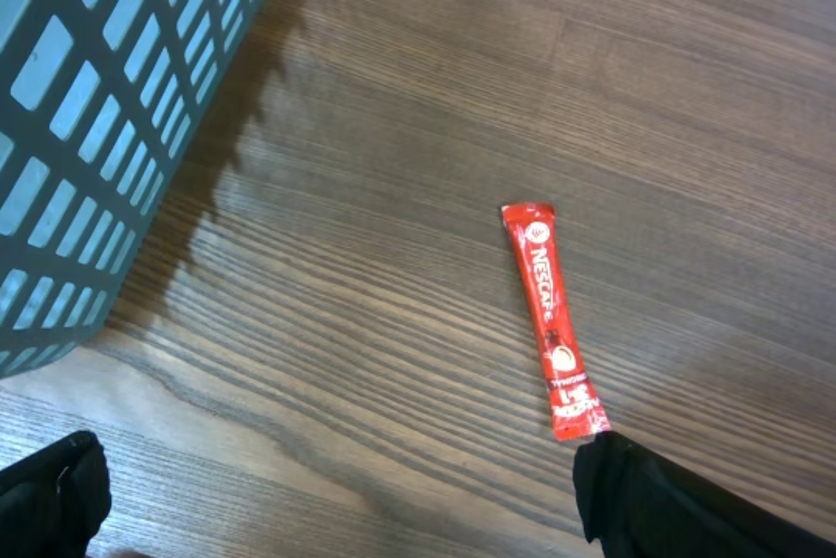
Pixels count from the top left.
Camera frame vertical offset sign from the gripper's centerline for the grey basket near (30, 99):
up
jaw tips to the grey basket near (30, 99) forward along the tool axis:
8.6 cm
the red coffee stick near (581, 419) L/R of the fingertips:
right
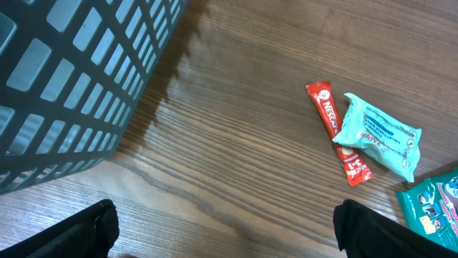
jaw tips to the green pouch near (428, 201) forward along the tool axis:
16.8 cm
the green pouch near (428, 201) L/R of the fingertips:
right
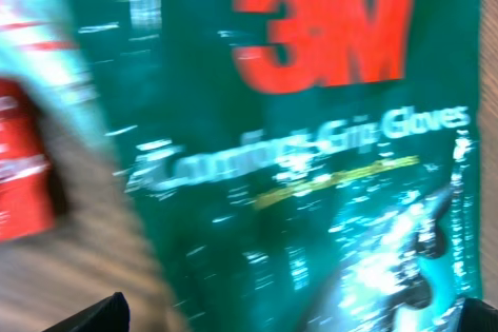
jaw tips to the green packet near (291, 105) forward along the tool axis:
5.6 cm
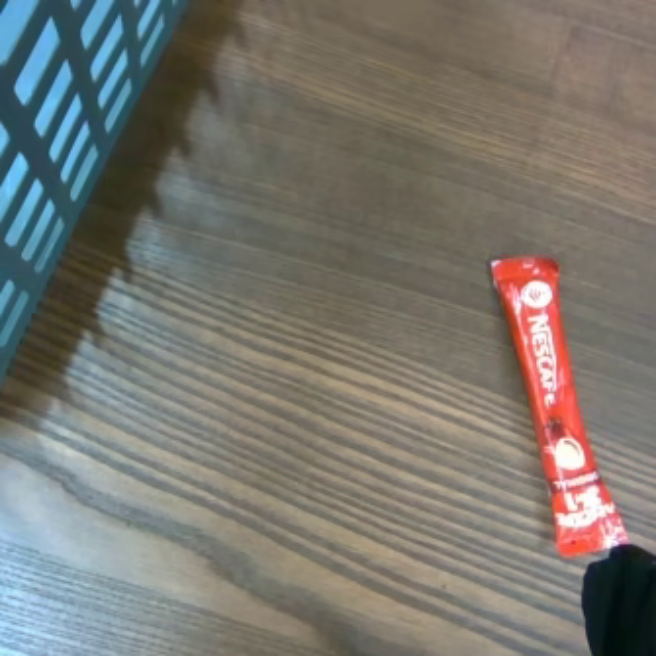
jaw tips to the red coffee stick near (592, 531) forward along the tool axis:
17.4 cm
